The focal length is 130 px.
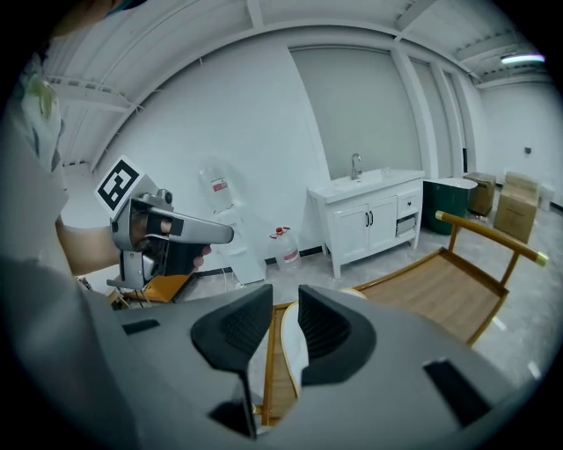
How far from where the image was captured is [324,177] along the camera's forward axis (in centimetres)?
129.0

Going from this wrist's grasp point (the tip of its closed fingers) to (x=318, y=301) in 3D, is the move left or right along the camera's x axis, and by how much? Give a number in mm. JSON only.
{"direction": "right", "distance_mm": 28}

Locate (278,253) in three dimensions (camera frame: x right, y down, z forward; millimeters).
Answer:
(-75, 330, 1353)

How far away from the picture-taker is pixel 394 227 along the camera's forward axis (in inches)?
38.43

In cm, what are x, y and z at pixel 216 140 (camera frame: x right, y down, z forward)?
(-71.3, -84.9, 115.4)

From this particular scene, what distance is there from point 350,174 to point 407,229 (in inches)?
33.36

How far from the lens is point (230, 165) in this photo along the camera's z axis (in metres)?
1.25

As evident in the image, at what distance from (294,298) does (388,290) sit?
963 millimetres

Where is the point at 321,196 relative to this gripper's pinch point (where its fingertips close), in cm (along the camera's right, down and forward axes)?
(26.4, -23.6, 81.3)

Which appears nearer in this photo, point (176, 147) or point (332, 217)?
point (332, 217)

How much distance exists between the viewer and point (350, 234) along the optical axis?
3.259ft

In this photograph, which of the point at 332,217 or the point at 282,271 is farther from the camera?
the point at 282,271

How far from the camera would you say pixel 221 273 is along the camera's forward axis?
1702 mm

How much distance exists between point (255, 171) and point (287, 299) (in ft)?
4.15

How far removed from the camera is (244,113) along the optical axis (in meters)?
1.07

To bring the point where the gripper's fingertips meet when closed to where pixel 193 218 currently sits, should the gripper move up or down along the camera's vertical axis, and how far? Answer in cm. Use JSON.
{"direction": "up", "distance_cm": 5.7}

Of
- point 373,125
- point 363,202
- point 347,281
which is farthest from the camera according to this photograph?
point 373,125

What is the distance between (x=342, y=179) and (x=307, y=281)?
1092mm

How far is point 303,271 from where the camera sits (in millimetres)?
1387

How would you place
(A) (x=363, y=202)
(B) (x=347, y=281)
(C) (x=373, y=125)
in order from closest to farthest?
(A) (x=363, y=202) < (B) (x=347, y=281) < (C) (x=373, y=125)

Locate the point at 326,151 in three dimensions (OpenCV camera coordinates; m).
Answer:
(0.444, -0.761, 1.298)

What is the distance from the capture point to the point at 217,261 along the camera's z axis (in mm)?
1635

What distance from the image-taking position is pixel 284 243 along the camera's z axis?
1.31 metres

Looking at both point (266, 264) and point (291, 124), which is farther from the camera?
point (266, 264)

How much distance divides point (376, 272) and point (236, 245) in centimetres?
137.7

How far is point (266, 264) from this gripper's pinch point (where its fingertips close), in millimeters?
1653

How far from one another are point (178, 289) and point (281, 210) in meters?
1.68
